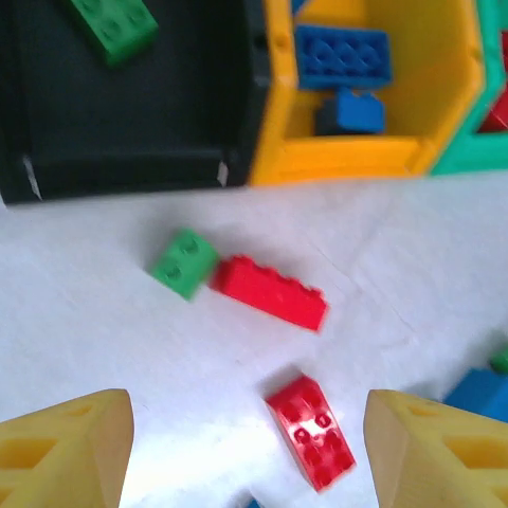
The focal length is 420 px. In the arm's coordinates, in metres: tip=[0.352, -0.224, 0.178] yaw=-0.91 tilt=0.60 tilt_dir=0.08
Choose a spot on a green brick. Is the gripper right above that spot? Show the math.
Green brick: pixel (114, 23)
Going straight down, the gripper lands at: (151, 327)
Error right in the picture ≈ -0.022 m
Error up in the picture ≈ 0.160 m
Picture right, in the arm's axes = (cos(yaw), sin(yaw)) = (cos(-0.91), sin(-0.91)) = (0.614, -0.790)
Picture up, in the arm's axes = (-sin(yaw), cos(yaw)) = (0.790, 0.614)
Move = error right · picture right + error up · picture up = -0.022 · (0.614, -0.790) + 0.160 · (0.790, 0.614) = (0.113, 0.116) m
Target = tip + move = (0.352, -0.224) + (0.113, 0.116) = (0.465, -0.108) m
Length of the move = √(0.113² + 0.116²) = 0.162 m
Lined up (within 0.02 m)? 0.162 ≥ 0.02, so no
